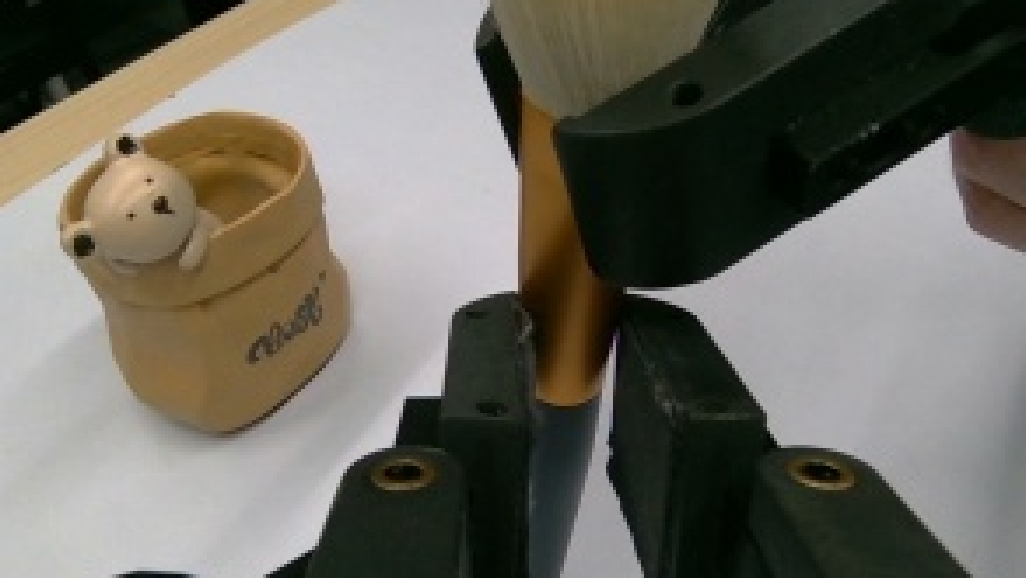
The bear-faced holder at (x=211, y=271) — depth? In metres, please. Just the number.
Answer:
0.217
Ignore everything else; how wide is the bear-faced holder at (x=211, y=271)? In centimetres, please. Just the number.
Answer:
7.2
